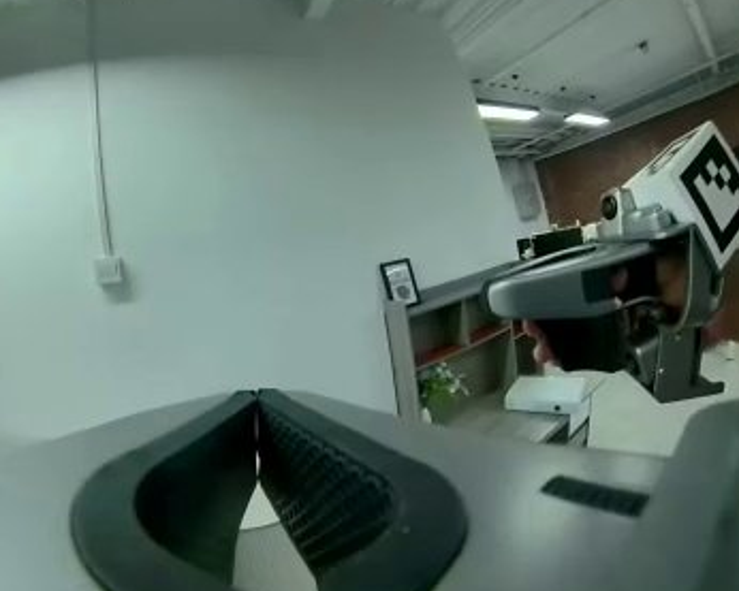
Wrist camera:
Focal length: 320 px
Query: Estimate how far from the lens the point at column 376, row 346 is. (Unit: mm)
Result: 1374 millimetres
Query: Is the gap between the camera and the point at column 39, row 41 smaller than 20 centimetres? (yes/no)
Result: no
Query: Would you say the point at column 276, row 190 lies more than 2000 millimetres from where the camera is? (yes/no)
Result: no
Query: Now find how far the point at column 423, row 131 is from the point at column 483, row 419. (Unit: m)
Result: 1.367 metres
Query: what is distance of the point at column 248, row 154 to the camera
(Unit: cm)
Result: 106.2 centimetres
